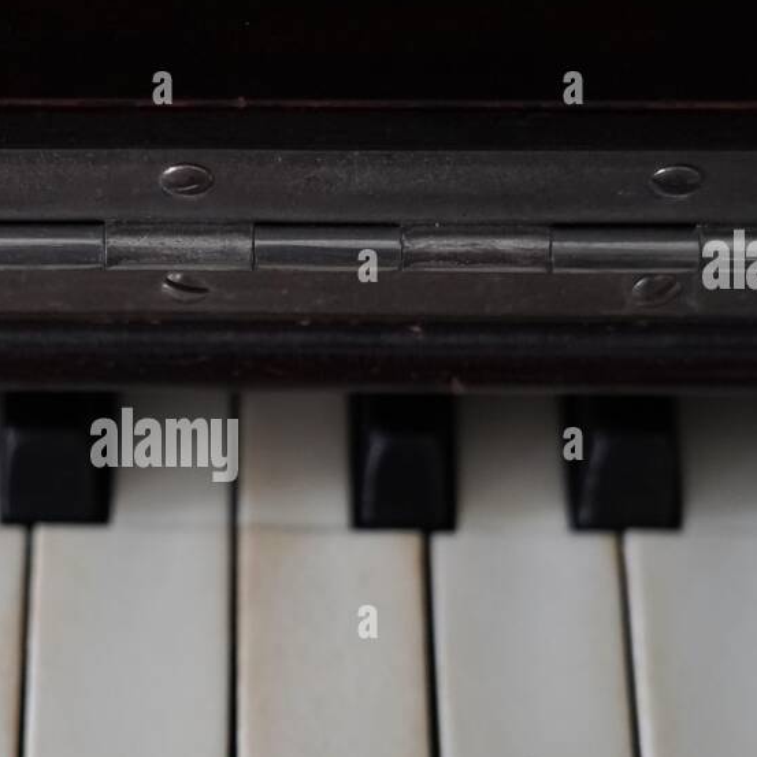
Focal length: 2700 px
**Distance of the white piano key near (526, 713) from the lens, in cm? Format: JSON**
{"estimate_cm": 32.1}

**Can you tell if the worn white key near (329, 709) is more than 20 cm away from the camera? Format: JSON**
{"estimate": true}

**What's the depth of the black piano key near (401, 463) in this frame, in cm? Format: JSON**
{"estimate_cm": 32.8}

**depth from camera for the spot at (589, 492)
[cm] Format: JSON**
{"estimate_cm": 32.8}

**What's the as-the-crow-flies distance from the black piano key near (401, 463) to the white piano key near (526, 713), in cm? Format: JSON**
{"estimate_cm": 3.4}

